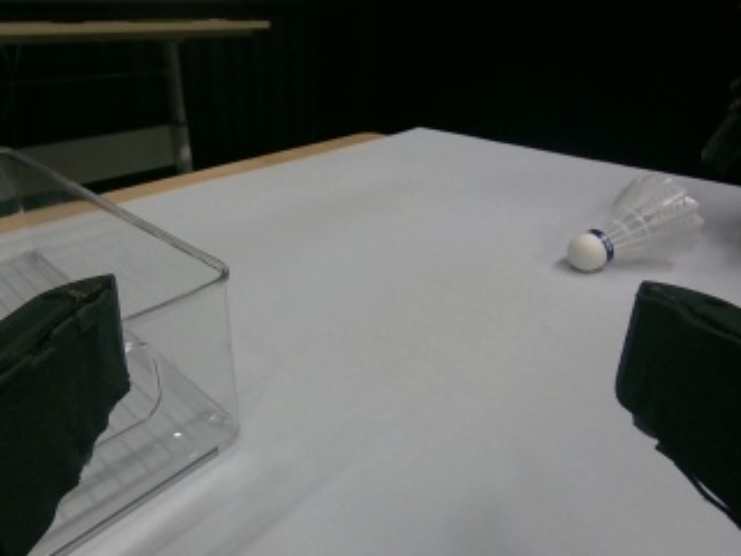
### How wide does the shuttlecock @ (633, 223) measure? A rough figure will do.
0.05 meters

